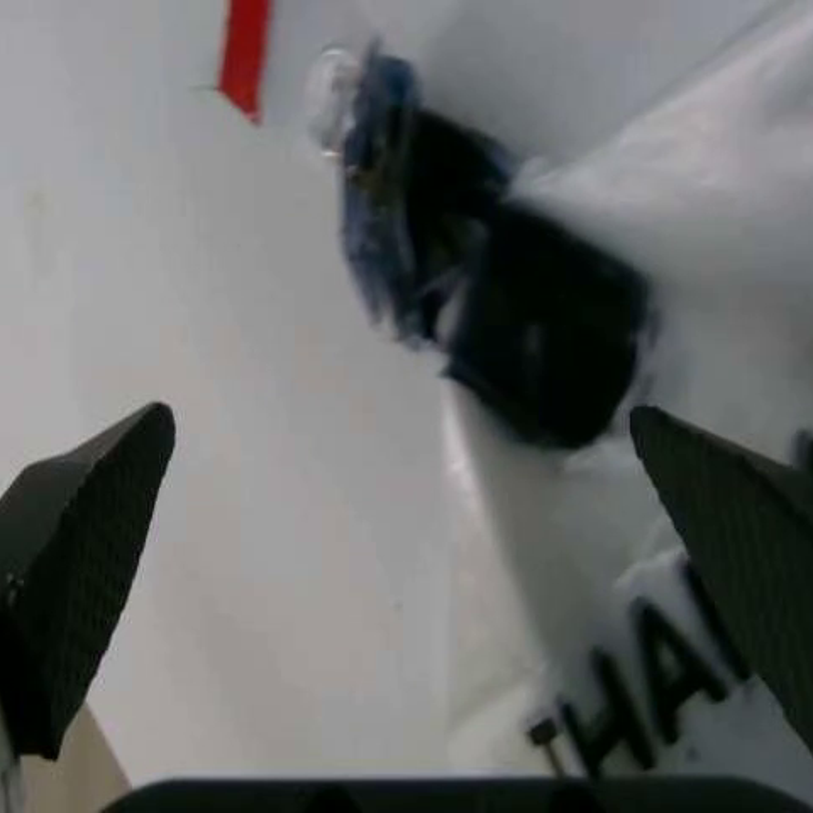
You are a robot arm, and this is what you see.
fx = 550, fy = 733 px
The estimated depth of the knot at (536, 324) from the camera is 0.143 m.
